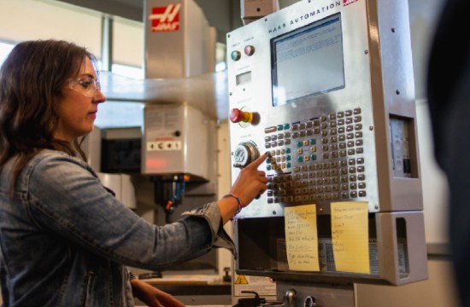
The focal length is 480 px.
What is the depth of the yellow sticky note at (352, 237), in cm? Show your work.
Opposite edges: (349, 201), (350, 272)
Actual size ≈ 14.5 cm
Apparent size = √((350 − 349)² + (272 − 201)²) = 71 px
Depth = focal length × actual size / apparent size = 480 × 14.5 / 71 = 98.0 cm
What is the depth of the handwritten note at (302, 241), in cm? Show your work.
Opposite edges: (299, 205), (303, 271)
Actual size ≈ 14.7 cm
Apparent size = √((303 − 299)² + (271 − 205)²) = 66 px
Depth = focal length × actual size / apparent size = 480 × 14.7 / 66 = 106.9 cm
